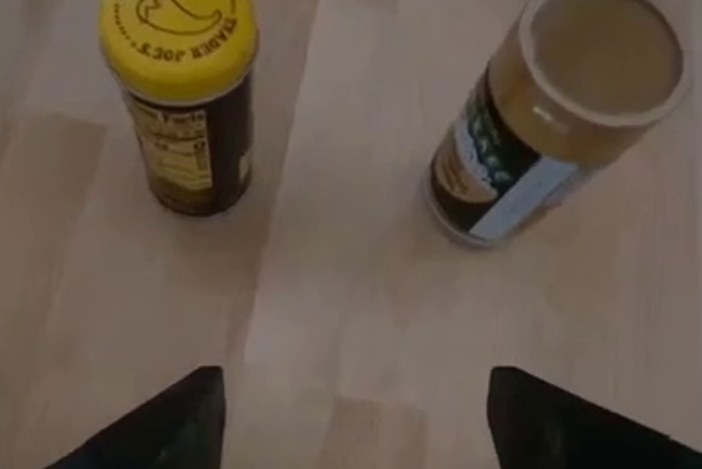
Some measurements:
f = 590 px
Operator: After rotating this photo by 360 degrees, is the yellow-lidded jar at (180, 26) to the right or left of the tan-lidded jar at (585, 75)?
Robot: Left.
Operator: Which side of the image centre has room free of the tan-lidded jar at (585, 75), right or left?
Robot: Left.
